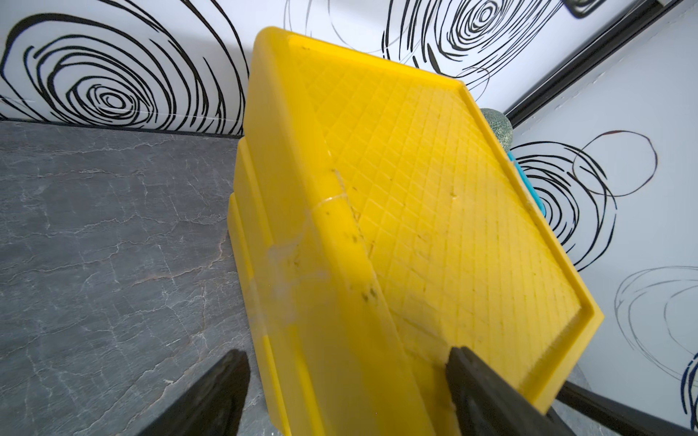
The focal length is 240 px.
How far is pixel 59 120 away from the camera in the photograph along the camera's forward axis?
276 mm

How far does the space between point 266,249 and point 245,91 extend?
270 mm

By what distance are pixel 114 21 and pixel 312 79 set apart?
0.248 metres

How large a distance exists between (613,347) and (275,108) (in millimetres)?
782

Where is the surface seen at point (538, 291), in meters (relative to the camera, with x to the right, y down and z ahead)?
(0.117, 0.041, 0.148)

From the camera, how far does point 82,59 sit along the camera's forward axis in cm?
24.3

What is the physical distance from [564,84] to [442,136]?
581 millimetres

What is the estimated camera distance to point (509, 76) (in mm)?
506

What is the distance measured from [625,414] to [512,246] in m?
0.088

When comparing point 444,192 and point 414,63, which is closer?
point 444,192

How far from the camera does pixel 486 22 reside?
1.228 ft

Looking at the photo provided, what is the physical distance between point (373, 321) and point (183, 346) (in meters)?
0.236

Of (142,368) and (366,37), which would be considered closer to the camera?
(142,368)

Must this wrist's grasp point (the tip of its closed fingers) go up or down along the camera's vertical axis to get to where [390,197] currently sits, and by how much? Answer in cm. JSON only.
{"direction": "up", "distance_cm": 6.1}

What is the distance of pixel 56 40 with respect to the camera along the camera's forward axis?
225 mm

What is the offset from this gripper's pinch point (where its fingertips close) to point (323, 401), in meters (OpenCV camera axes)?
(-0.011, 0.027, 0.016)

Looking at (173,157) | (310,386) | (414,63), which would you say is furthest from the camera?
(414,63)

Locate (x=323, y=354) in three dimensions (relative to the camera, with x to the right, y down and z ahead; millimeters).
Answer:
(-10, 54, 104)

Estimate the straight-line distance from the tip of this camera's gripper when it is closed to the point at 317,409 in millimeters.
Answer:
45

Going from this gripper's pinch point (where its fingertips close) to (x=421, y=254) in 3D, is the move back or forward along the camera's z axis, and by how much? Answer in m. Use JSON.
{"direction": "forward", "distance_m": 0.021}

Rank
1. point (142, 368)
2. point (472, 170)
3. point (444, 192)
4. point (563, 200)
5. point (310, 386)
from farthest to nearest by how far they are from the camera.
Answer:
point (563, 200) > point (142, 368) > point (472, 170) > point (444, 192) > point (310, 386)

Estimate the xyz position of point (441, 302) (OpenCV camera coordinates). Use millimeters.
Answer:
(42, 35, 109)

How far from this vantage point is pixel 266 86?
118 mm

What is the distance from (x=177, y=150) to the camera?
30.5cm

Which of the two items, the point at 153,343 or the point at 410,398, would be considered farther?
the point at 153,343

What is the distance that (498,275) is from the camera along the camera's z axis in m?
0.137

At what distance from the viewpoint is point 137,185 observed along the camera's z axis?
10.60 inches
